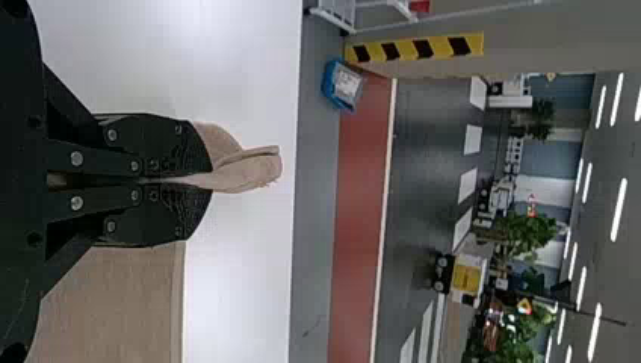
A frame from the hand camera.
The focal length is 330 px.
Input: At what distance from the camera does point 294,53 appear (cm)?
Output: 41
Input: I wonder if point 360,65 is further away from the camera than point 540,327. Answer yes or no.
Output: No.
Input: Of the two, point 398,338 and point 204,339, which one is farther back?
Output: point 398,338
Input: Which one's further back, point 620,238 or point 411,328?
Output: point 620,238
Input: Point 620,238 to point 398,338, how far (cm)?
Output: 523
